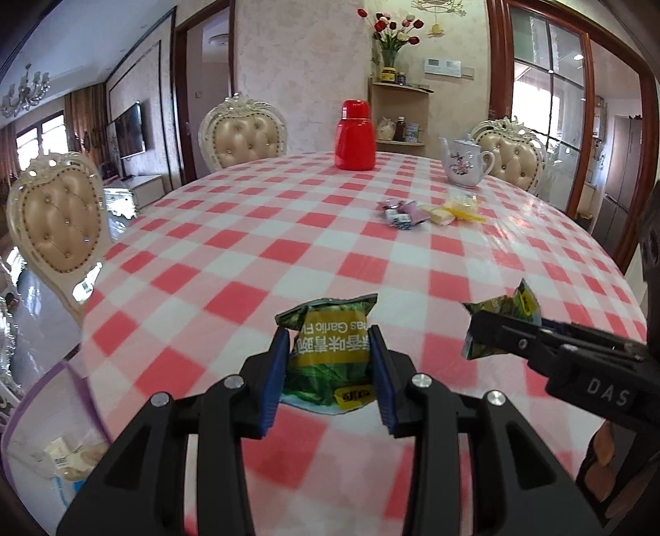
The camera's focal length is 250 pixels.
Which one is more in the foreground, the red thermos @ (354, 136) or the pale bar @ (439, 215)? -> the pale bar
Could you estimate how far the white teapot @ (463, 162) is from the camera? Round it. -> approximately 25 in
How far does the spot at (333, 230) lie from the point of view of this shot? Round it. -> approximately 16 in
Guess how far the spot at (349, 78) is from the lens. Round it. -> approximately 44 in
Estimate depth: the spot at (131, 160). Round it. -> approximately 105 in
